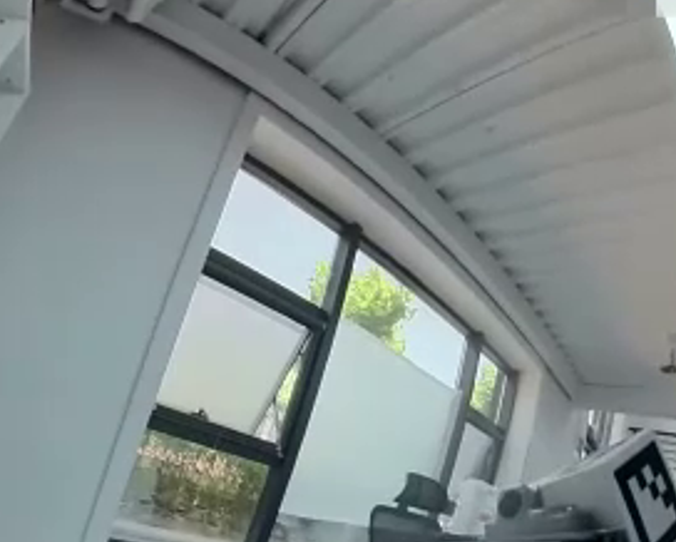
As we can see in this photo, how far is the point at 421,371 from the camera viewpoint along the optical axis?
283.6 centimetres

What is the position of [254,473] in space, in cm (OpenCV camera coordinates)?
(-39.6, 107.3, 177.9)

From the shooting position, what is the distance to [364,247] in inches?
101.90

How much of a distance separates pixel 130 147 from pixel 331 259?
4.415 ft

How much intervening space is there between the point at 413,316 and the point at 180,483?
2.018 metres

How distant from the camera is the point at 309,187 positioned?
7.511ft

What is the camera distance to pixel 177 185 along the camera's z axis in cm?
149.1

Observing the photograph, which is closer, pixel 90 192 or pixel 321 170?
pixel 90 192

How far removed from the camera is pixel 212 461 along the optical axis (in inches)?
63.94

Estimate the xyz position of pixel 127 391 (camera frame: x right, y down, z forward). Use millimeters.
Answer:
(-745, 412, 1154)

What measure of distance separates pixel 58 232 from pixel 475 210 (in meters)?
2.403

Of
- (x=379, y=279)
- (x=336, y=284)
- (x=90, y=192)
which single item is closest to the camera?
(x=90, y=192)

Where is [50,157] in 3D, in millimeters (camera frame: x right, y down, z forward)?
(-984, -493, 1142)

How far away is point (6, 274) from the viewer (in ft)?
3.072

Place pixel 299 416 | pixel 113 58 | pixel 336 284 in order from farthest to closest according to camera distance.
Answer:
1. pixel 336 284
2. pixel 299 416
3. pixel 113 58

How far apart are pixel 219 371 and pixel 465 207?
1.887 m

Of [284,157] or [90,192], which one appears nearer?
[90,192]

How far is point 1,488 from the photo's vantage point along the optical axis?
2.404ft

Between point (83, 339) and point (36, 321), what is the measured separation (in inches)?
7.04

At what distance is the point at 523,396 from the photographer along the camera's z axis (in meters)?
3.759

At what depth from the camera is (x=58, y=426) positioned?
3.077 feet

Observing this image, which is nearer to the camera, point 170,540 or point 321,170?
point 170,540

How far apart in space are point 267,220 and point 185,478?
4.771 ft
